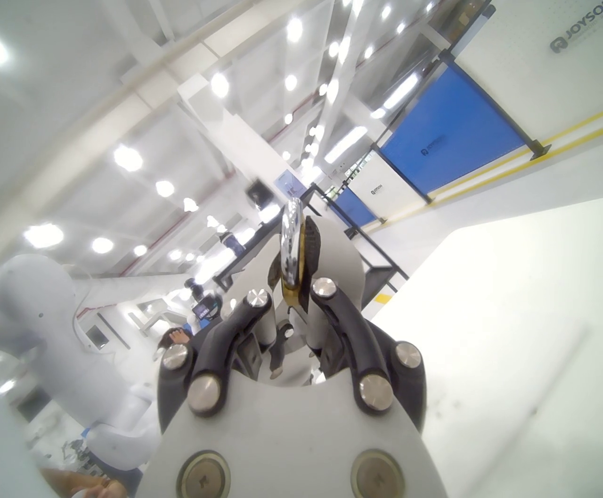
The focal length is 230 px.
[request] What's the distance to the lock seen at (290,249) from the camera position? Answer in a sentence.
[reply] The scene depth at the lock seen at (290,249) is 0.13 m.
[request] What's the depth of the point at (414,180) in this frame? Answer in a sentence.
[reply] Measured from the camera, the point at (414,180) is 2.97 m away.
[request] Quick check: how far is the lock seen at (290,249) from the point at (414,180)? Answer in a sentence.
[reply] Between the lock seen at (290,249) and the point at (414,180), the distance is 3.33 m.
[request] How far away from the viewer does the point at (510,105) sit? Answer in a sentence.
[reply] The point at (510,105) lies at roughly 1.67 m from the camera.
